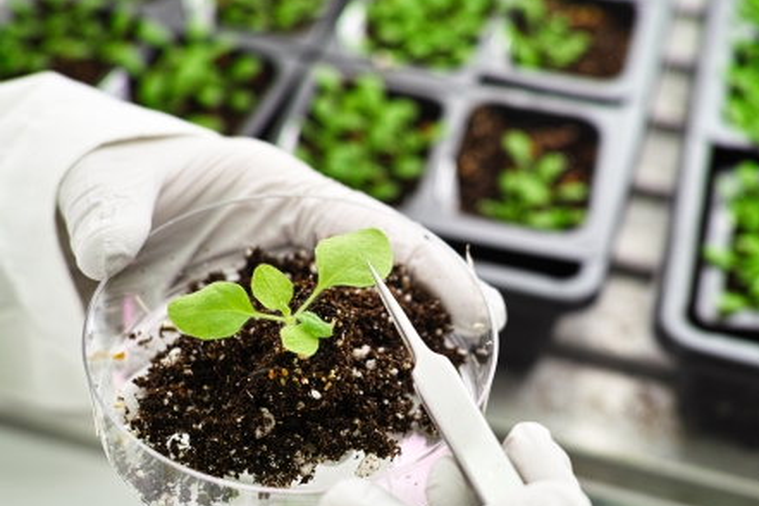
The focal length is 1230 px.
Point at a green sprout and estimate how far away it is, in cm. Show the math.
Location: (277, 293)
Edge pixels: (179, 331), (393, 255)
Size in pixels = sqrt((393 - 179)**2 + (331 - 255)**2) = 227 px
Physical size ~ 5.0 cm
Depth = focal length * physical size / size in pixels = 1230 * 5.0 / 227 = 27.1 cm
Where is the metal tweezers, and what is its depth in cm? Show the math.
Location: (455, 412)
Edge pixels: (370, 265), (503, 496)
Size in pixels = sqrt((503 - 370)**2 + (496 - 265)**2) = 267 px
Physical size ~ 5.4 cm
Depth = focal length * physical size / size in pixels = 1230 * 5.4 / 267 = 24.9 cm
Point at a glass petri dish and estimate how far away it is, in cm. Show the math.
Location: (228, 250)
Edge pixels: (104, 443), (458, 257)
Size in pixels = sqrt((458 - 104)**2 + (443 - 257)**2) = 400 px
Physical size ~ 9.4 cm
Depth = focal length * physical size / size in pixels = 1230 * 9.4 / 400 = 28.9 cm
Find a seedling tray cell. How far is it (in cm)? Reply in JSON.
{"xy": [279, 37], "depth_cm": 49.7}
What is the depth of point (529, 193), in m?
0.439
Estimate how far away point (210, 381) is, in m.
0.273
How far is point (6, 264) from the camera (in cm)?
33.4
